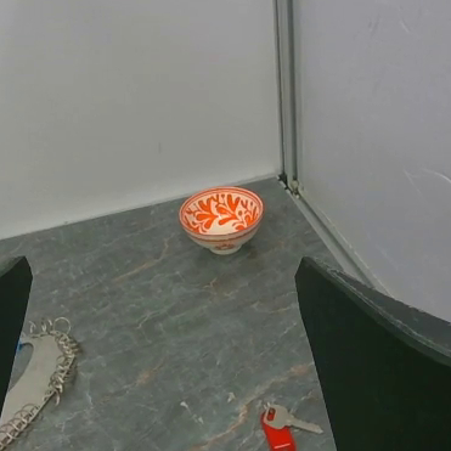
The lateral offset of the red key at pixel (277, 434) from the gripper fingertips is 102 mm to the right.
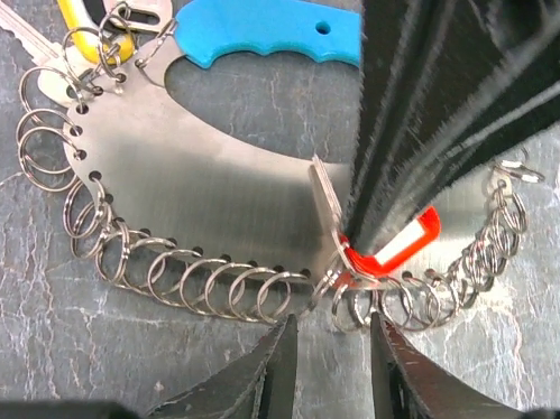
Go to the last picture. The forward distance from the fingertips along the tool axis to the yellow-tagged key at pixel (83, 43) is 92 mm.
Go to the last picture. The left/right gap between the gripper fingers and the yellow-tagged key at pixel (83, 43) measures 96 mm to the left.
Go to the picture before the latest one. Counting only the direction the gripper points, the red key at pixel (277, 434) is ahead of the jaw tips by 37 mm.
